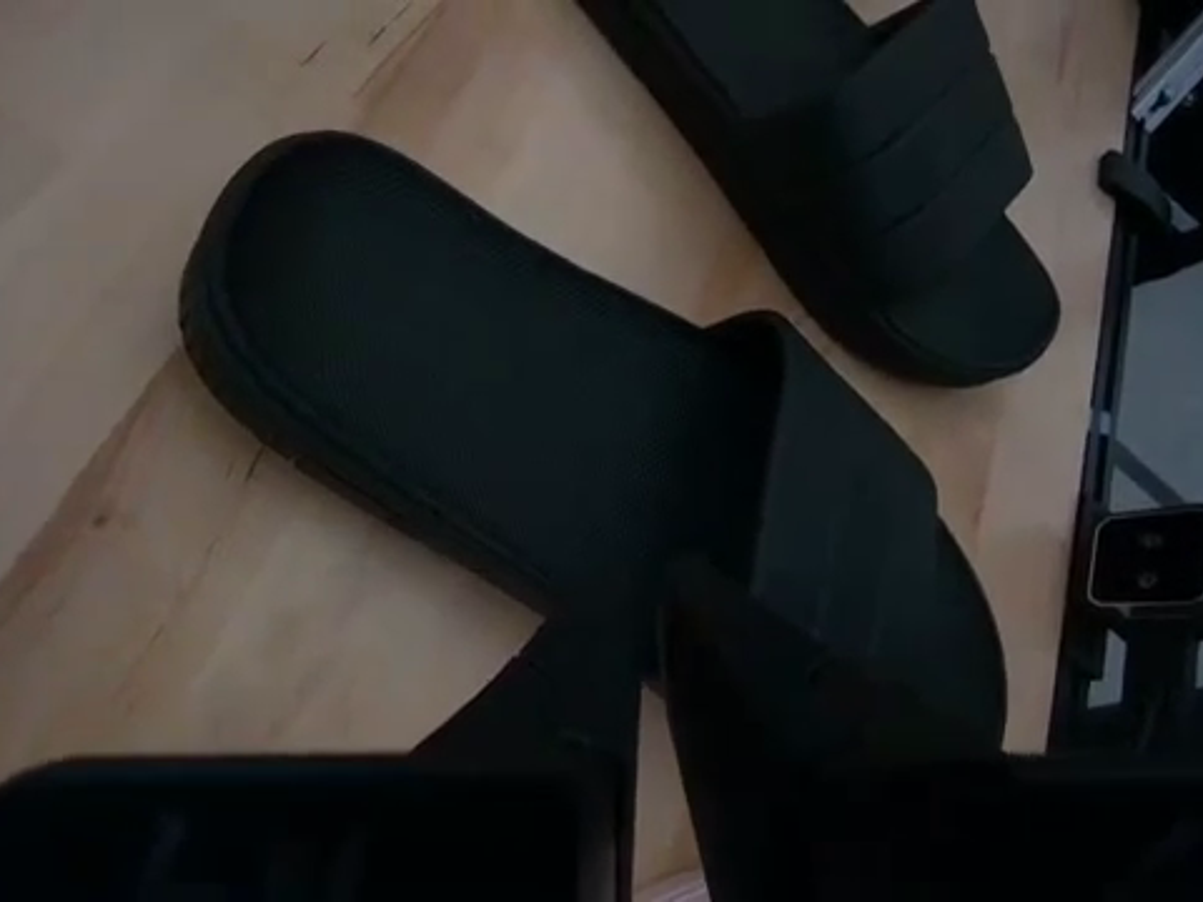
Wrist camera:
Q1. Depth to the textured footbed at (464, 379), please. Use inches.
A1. ~8.1 inches.

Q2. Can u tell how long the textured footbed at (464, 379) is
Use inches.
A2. ~5.6 inches.

